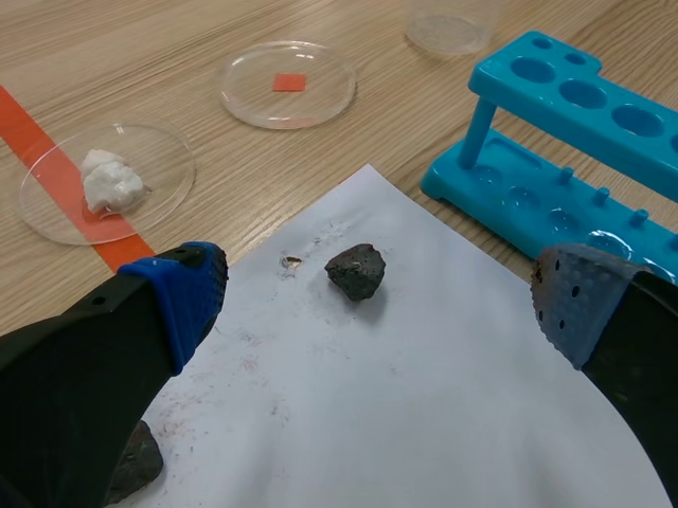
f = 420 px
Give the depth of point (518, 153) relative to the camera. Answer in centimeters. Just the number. 22.9
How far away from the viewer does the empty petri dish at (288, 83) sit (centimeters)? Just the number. 27.9
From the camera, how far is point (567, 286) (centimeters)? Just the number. 9.6
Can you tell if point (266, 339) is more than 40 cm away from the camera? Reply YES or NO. NO
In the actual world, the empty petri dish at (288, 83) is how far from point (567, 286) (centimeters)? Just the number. 23.9
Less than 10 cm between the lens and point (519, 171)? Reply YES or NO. NO
